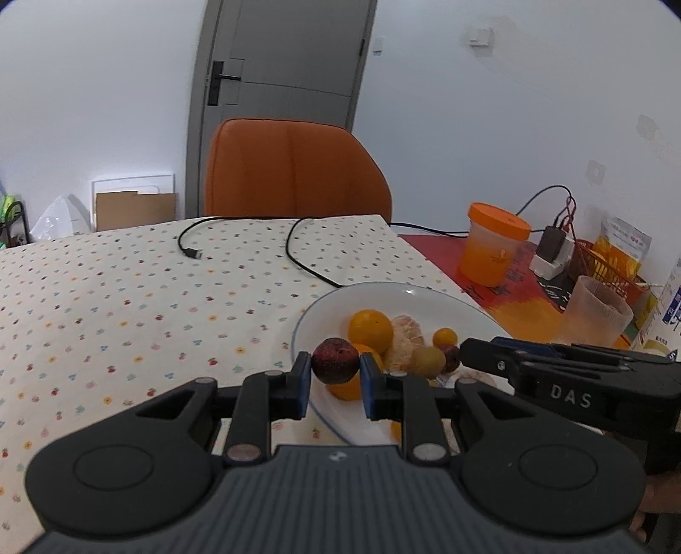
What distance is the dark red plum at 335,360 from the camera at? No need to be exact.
0.15 m.
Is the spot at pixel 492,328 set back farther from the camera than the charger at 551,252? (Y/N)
N.
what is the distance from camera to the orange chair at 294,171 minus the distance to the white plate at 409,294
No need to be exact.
0.35 m.
